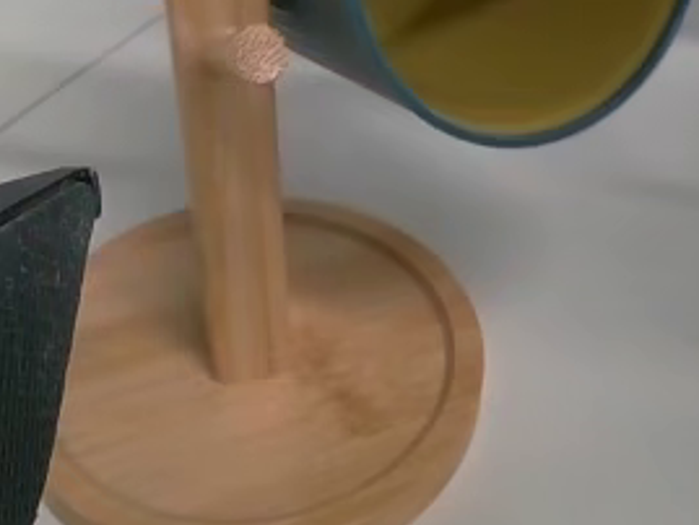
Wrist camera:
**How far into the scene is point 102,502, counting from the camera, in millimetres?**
256

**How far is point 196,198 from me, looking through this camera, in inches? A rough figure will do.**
10

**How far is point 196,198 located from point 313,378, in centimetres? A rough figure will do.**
6

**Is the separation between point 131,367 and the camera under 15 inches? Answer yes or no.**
yes

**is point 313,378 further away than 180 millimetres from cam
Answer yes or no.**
yes

